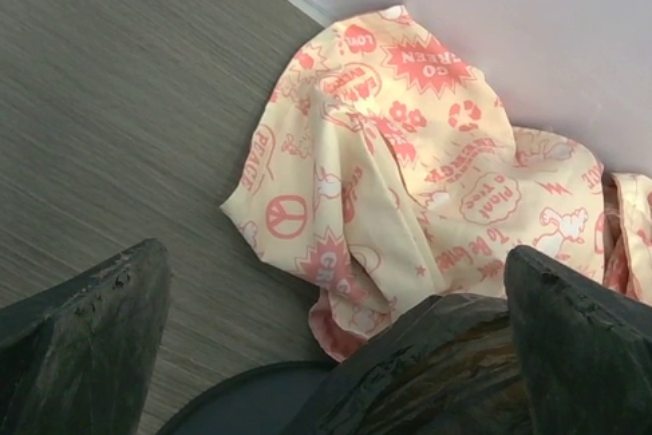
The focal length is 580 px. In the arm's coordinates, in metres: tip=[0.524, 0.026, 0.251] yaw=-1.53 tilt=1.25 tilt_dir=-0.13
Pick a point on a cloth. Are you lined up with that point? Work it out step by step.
Cloth: pixel (398, 186)
Going straight down, the gripper lands at: (163, 329)
Offset right in the image: about 0.126 m
Offset up in the image: about 0.090 m
Image right, in the arm's axes = (cos(yaw), sin(yaw)) = (cos(-1.53), sin(-1.53)) = (0.041, -0.999)
Image up, in the arm's axes = (-sin(yaw), cos(yaw)) = (0.999, 0.041)
Move = offset right * image right + offset up * image up = 0.126 * (0.041, -0.999) + 0.090 * (0.999, 0.041) = (0.095, -0.122) m
Target = tip + move = (0.524, 0.026) + (0.095, -0.122) = (0.619, -0.096) m
Length of the move = sqrt(0.095^2 + (-0.122)^2) = 0.155 m
Lined up (within 0.02 m)? 0.155 >= 0.02, so no
